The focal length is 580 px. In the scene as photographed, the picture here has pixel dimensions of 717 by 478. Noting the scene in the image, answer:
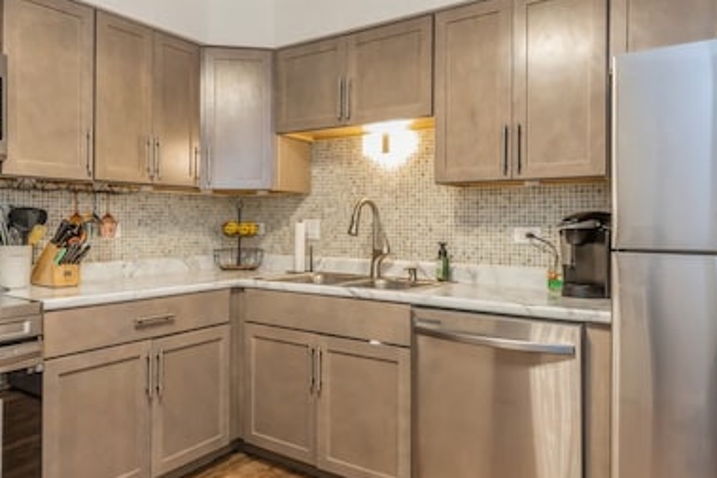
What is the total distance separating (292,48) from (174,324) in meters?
1.57

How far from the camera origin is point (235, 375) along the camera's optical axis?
9.45 ft

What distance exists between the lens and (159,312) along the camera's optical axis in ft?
8.08

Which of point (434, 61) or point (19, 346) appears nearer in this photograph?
point (19, 346)

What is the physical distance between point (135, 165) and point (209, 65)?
731mm

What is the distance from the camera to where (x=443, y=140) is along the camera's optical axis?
8.48ft

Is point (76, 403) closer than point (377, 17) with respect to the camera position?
Yes

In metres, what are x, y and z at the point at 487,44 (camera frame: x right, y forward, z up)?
(0.54, 2.46, 0.83)

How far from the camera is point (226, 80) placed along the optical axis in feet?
10.1

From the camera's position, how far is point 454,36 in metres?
2.54

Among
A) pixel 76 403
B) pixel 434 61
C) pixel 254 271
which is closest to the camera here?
pixel 76 403

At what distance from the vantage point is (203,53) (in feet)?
9.94

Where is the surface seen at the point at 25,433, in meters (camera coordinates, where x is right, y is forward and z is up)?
(-1.12, 1.90, -0.65)

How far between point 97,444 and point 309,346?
0.96 m

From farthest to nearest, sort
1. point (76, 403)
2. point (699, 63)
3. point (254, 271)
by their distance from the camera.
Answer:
1. point (254, 271)
2. point (76, 403)
3. point (699, 63)

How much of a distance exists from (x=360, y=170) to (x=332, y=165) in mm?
202

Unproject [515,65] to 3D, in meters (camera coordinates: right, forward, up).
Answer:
(0.64, 2.40, 0.72)

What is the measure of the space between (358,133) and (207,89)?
2.79 ft

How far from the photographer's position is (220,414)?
2804mm

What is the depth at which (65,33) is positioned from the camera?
2.36 meters

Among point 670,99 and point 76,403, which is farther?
point 76,403

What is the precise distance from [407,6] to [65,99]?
1574 mm

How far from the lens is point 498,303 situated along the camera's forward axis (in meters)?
2.16
